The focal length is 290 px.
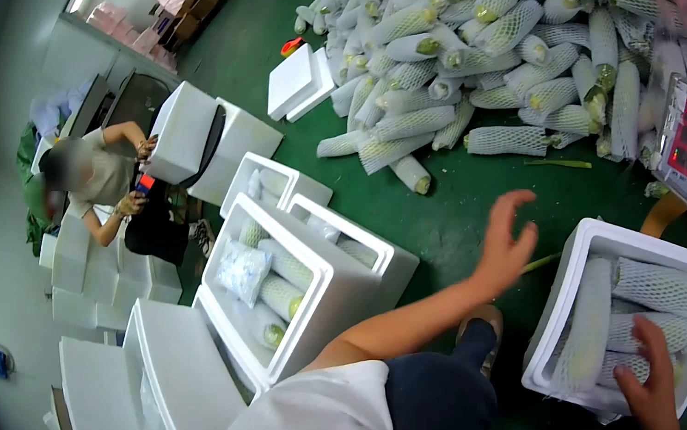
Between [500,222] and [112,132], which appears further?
[112,132]

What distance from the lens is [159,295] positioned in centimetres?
125.8

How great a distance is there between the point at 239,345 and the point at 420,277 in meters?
0.472

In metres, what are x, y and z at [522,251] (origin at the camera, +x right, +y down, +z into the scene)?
(0.240, 0.051, 0.325)

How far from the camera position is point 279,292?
521 millimetres

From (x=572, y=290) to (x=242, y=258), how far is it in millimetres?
588

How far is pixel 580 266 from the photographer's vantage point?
0.283 meters

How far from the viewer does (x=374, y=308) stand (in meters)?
0.602

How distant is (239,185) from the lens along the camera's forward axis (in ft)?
3.217

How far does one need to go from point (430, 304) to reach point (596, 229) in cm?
26.7

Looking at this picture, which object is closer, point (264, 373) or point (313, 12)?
point (264, 373)

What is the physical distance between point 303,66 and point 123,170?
39.49 inches

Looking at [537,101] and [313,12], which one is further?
[313,12]

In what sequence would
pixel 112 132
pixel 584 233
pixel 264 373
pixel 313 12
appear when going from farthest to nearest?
1. pixel 313 12
2. pixel 112 132
3. pixel 264 373
4. pixel 584 233

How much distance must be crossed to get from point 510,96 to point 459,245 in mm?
398

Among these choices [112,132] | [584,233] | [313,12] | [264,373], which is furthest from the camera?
[313,12]

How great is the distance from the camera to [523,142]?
1.877ft

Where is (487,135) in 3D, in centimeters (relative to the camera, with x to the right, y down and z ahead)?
(35.6, -19.5, 62.0)

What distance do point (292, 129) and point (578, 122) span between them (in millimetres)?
1084

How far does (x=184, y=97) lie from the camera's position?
0.937 meters

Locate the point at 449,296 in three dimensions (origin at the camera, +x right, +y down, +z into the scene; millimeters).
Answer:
(143, 112, 358)

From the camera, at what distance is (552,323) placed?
11.47 inches

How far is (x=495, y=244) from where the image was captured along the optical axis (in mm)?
347
